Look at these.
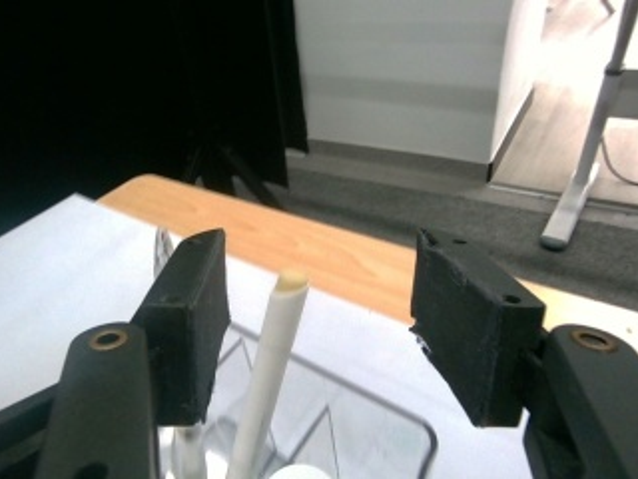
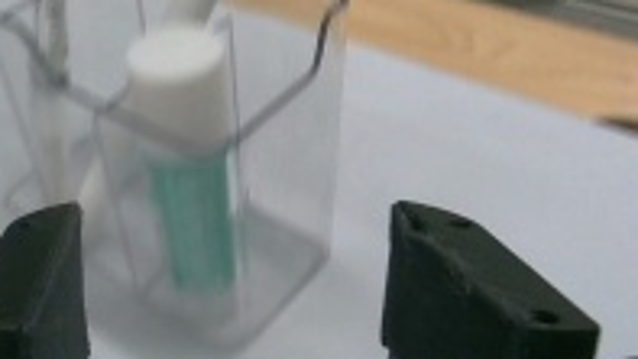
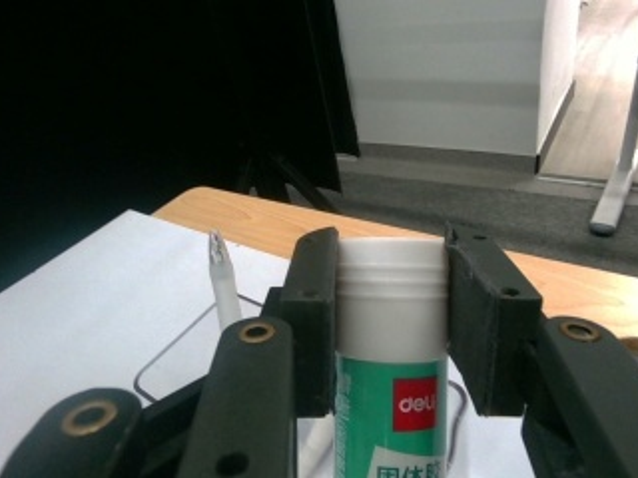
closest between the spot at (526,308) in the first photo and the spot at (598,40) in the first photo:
the spot at (526,308) in the first photo
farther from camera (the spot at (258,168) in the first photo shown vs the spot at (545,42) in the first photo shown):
the spot at (545,42) in the first photo shown
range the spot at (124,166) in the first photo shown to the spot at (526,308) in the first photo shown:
4 ft
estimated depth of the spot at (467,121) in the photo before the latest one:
1 ft
